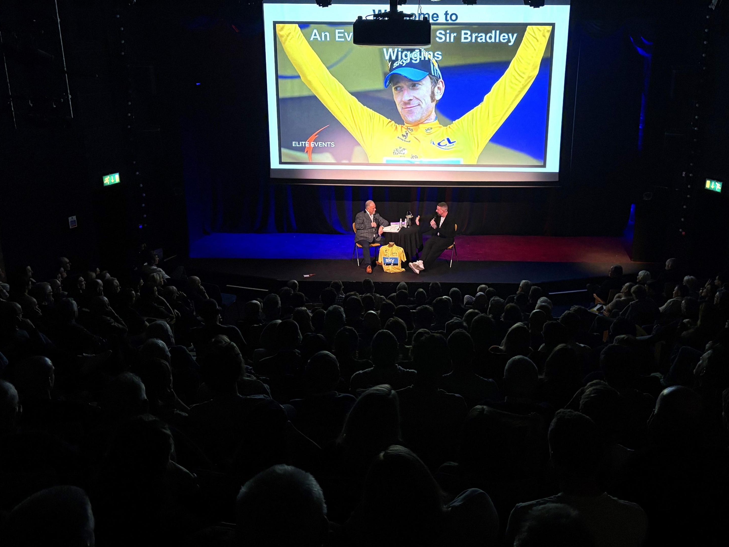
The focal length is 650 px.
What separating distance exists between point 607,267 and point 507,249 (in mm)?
1757

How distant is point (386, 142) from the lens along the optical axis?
33.3ft

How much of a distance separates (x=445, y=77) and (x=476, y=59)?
55cm

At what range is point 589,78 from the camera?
1038 centimetres

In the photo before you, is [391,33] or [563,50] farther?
[563,50]

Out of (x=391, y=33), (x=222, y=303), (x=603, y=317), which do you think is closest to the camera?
(x=603, y=317)

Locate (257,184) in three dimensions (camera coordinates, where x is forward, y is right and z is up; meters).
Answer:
(11.81, -1.92, 1.59)

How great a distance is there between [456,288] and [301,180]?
4.82m

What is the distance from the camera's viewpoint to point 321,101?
10176 mm

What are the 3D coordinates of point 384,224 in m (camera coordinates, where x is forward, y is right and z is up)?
(9.75, 0.30, 0.74)

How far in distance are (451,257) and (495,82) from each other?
2784mm

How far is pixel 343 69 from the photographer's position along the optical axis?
999 cm

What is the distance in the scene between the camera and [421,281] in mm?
8903

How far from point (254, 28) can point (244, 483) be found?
9.40 metres

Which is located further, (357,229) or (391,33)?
(357,229)

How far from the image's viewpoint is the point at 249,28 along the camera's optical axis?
1034 cm

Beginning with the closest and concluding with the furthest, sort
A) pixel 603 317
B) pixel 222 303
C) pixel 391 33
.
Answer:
pixel 603 317 → pixel 391 33 → pixel 222 303

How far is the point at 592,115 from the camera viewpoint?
34.5 ft

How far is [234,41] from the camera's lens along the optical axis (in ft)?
35.4

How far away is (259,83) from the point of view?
1049 centimetres

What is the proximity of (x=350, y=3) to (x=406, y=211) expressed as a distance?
3.67 m

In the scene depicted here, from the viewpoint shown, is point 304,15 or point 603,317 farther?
point 304,15

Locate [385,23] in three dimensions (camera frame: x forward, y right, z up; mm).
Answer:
(6524, 218, 2520)
